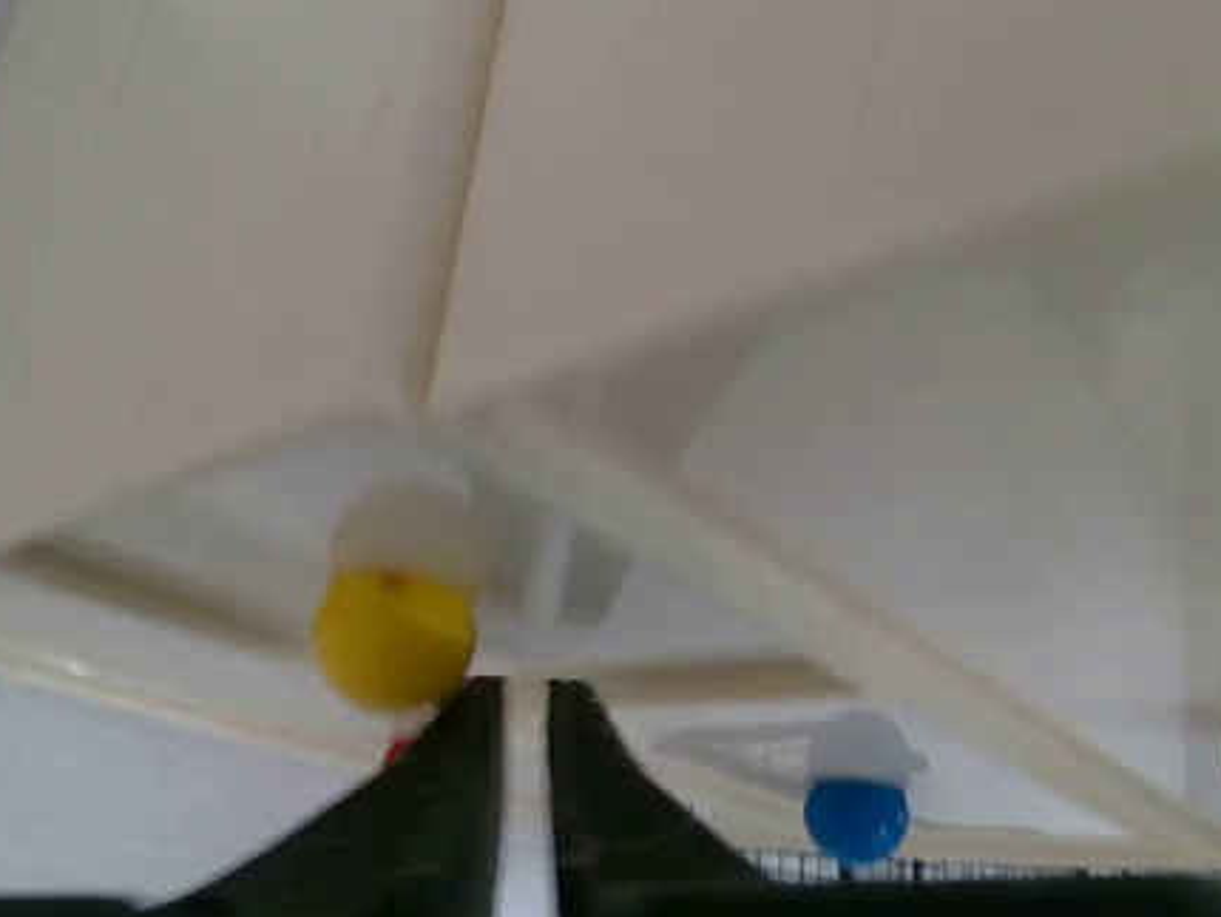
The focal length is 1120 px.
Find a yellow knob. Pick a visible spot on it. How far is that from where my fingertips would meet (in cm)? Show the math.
Where the fingertips would meet: at (517, 699), depth ≈ 14.9 cm
Yellow knob: at (393, 631), depth ≈ 12.5 cm
Forward = object depth - fingertip depth = 12.5 - 14.9 = -2.4 cm
Right of the fingertips ≈ -1.3 cm
Down from the fingertips ≈ -1.0 cm
Straight-line distance = √(forward² + right² + down²) = √((-2.4)² + (-1.3)² + (-1.0)²) = 2.9 cm
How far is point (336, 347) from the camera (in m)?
0.08
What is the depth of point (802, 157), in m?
0.06
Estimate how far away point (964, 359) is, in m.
0.07
